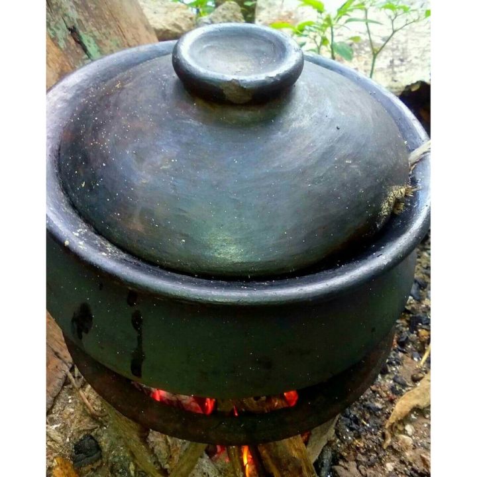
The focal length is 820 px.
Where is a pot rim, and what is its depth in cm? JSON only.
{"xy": [224, 289], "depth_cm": 53.8}
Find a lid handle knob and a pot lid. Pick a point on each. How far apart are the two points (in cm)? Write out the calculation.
Lid handle knob: pixel (237, 61), depth ≈ 60.6 cm
Pot lid: pixel (231, 156), depth ≈ 58.8 cm
Gap across the image ≈ 7.2 cm
Depth gap = 60.6 − 58.8 = 1.8 cm
Total distance = √(gap across the image² + depth gap²) = √(7.2² + 1.8²) = 7.4 cm
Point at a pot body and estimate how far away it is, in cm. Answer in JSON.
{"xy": [222, 312], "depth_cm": 56.0}
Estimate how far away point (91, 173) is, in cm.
61.4
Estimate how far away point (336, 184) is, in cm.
60.1
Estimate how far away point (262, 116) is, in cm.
59.9
